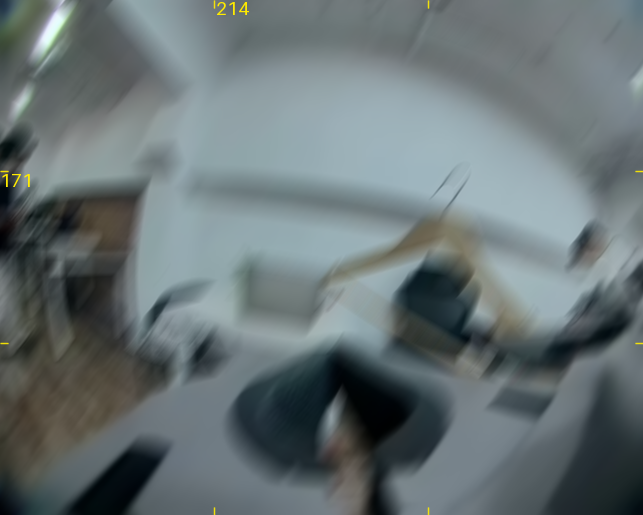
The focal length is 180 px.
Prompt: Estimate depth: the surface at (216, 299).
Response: 34 inches

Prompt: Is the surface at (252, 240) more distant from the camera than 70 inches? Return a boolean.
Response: false

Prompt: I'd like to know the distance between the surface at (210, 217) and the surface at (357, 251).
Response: 43 inches

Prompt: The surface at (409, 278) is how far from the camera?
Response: 46 inches

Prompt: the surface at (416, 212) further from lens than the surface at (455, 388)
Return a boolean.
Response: true

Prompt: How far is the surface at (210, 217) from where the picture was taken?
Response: 48 inches

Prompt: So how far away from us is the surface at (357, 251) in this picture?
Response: 46 inches

